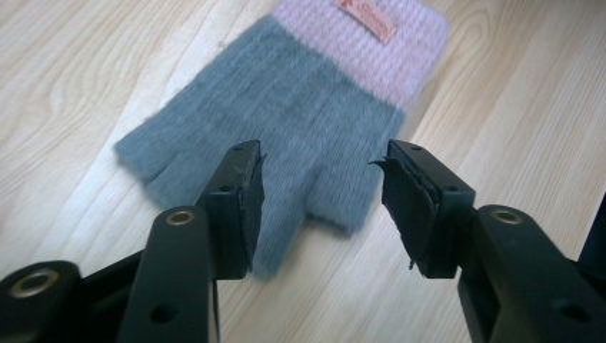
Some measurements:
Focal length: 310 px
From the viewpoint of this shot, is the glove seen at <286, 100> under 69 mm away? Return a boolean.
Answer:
false
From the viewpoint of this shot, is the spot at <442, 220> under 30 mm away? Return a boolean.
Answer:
false
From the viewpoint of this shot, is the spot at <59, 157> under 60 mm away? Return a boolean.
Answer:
false
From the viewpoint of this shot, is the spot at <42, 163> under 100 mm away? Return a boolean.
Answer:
false
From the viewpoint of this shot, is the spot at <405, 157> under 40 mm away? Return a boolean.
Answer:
false
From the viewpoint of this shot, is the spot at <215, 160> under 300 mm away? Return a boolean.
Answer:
true
